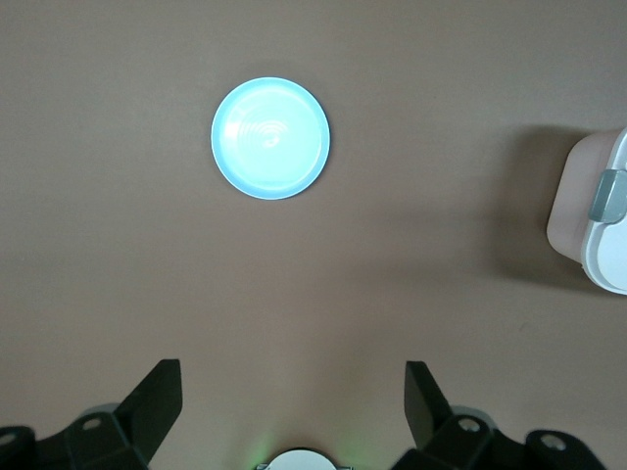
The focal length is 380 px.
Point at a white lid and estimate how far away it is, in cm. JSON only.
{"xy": [603, 252], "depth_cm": 47.6}
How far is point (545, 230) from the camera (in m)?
0.629
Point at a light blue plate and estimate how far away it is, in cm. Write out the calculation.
Position in the image: (270, 139)
Endpoints: (270, 77), (270, 199)
Span in the image = 199 - 77 = 122 px
Physical span ~ 18.5 cm
Depth = focal length * physical span / span in the image = 380 * 18.5 / 122 = 57.6 cm
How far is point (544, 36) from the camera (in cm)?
56.9
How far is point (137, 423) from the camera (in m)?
0.116
